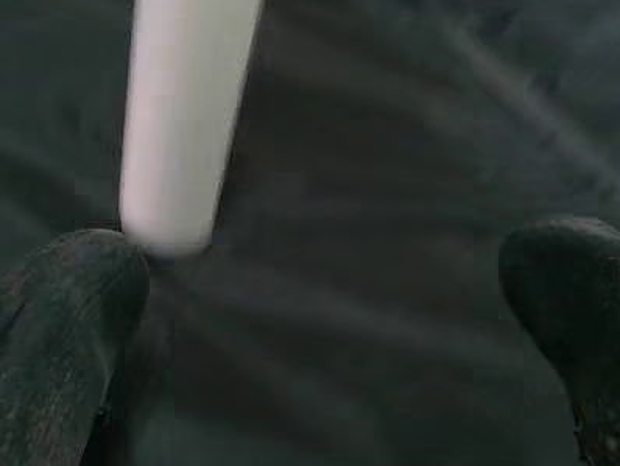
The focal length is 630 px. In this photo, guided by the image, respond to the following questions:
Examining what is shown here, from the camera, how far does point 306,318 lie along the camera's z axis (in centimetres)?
13.6

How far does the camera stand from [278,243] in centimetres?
15.6

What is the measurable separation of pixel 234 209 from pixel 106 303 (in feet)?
0.277

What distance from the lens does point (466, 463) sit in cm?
11.7

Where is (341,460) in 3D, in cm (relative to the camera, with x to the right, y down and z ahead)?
(0.5, 3.9, 11.1)

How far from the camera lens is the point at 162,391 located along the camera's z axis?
112mm

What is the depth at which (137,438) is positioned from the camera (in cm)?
10.3

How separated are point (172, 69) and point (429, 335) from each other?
0.079 metres

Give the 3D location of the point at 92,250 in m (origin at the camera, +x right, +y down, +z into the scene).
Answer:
(-0.030, 0.002, 0.085)

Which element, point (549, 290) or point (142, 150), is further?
point (142, 150)

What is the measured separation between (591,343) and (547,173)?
174mm

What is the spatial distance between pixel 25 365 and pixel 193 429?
4.8 cm

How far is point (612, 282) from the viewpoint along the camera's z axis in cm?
7.9

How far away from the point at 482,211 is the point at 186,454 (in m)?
0.129

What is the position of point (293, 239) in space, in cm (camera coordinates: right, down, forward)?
(-0.4, 0.1, 16.0)

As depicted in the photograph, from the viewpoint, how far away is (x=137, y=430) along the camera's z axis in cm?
10.4

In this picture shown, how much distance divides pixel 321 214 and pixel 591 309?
0.098 m

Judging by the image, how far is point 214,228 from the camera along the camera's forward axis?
0.155 meters

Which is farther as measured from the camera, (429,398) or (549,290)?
(429,398)

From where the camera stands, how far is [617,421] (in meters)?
0.075
